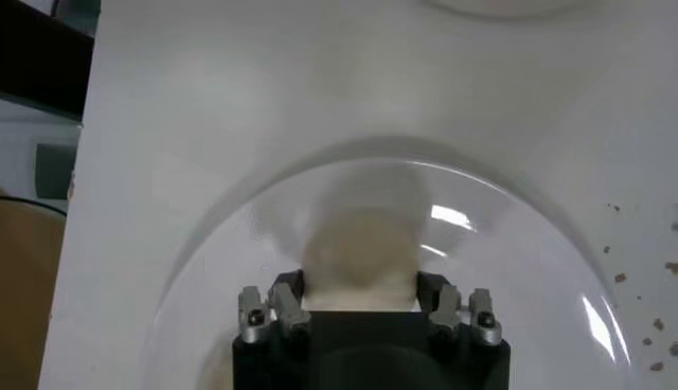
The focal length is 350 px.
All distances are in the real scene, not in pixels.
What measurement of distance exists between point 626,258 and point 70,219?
40.9 centimetres

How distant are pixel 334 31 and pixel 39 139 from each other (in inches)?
32.36

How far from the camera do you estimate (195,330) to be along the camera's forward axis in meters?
0.235

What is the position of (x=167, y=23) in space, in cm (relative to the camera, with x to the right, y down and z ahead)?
(-13.6, -13.4, 26.7)

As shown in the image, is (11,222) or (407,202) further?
(11,222)

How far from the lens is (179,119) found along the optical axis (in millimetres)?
260

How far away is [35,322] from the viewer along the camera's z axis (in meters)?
0.970

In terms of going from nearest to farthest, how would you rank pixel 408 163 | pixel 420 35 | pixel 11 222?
pixel 408 163 < pixel 420 35 < pixel 11 222

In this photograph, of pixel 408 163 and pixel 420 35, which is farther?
pixel 420 35

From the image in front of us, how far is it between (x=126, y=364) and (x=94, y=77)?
0.698ft

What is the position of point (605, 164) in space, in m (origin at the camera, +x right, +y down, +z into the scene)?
(0.197, -0.024, 0.258)

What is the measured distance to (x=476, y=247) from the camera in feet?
0.805

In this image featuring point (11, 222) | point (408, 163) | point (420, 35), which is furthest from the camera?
point (11, 222)

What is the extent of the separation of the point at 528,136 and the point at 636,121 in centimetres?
8.4

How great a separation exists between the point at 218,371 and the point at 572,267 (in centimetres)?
25.7

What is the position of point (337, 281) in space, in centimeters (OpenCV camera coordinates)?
(-0.4, 6.0, 24.5)

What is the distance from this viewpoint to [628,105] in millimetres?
261

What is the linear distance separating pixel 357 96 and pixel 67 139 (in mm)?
795

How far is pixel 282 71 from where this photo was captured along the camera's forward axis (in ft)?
0.864

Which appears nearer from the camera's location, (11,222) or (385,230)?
(385,230)

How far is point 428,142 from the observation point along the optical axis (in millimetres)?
259

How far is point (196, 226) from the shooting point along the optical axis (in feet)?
0.828

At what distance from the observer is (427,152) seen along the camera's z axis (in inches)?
10.16
